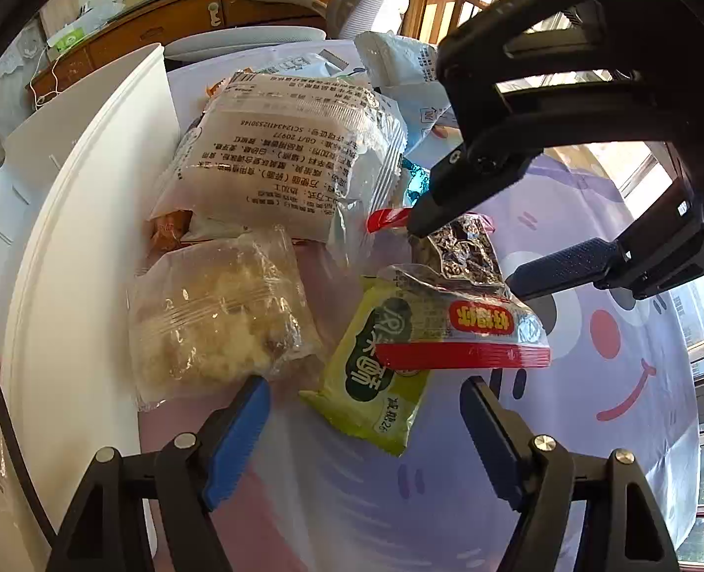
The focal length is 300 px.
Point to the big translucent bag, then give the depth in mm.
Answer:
[285,159], 118 mm

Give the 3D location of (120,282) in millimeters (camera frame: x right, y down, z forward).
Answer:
(-112, -4, 116)

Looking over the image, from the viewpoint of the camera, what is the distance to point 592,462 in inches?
2.18

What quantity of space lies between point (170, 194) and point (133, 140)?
4.6 cm

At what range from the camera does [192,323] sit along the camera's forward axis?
110mm

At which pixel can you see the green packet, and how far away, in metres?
(369, 377), 0.115 metres

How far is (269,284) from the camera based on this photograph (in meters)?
0.119

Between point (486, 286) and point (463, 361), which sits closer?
point (463, 361)

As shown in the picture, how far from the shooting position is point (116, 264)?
11.3 cm

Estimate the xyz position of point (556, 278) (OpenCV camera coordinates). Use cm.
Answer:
(9.2, -0.5, 11.5)

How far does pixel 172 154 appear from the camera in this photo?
0.180 metres

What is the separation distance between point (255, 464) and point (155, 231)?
135mm

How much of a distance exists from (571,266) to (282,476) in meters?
0.158

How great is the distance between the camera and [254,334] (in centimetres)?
11.3

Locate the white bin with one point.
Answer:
(82, 243)

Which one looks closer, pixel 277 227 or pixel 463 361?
pixel 463 361

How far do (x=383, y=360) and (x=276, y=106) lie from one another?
0.400ft

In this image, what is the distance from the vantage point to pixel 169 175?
130 mm

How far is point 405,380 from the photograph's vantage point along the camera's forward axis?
0.116m
